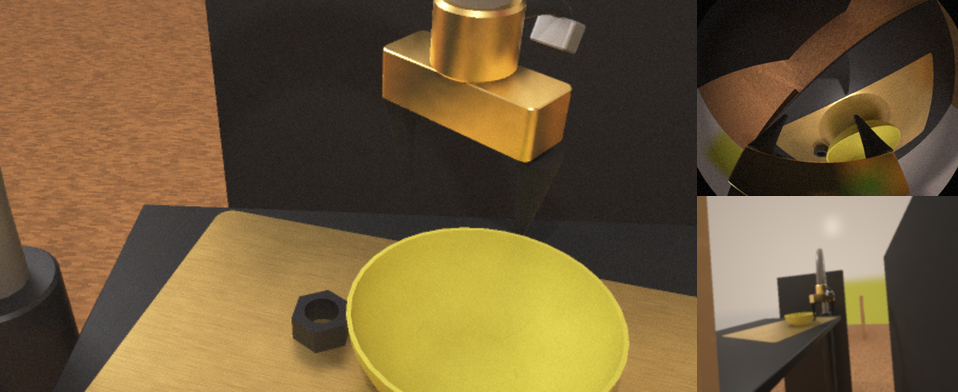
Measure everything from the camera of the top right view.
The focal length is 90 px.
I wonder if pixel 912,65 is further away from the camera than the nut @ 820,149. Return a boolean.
false
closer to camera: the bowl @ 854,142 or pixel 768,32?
bowl @ 854,142
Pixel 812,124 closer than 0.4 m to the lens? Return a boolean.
true
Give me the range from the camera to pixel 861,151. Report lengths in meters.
0.229
